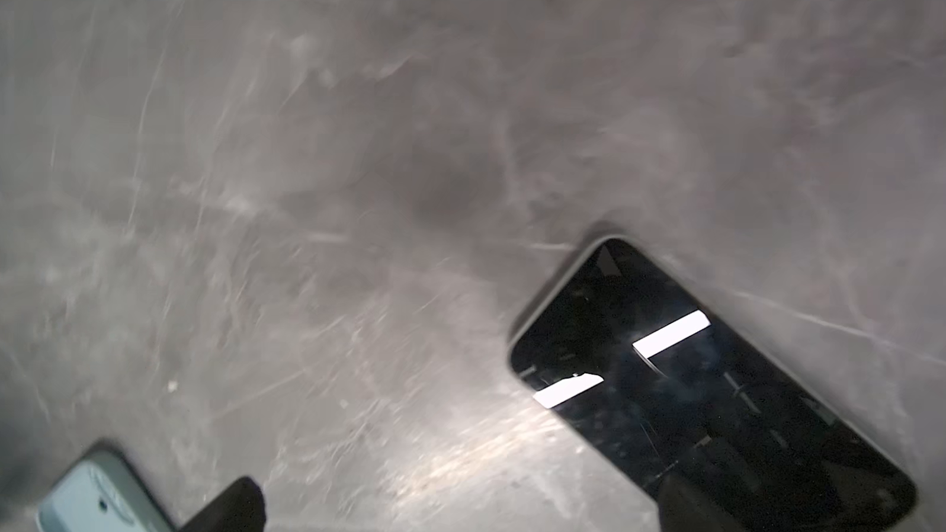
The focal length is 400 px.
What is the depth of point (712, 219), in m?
0.150
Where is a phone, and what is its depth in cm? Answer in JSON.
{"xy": [712, 411], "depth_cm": 15.6}
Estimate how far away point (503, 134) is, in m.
0.162
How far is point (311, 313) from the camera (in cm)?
19.2
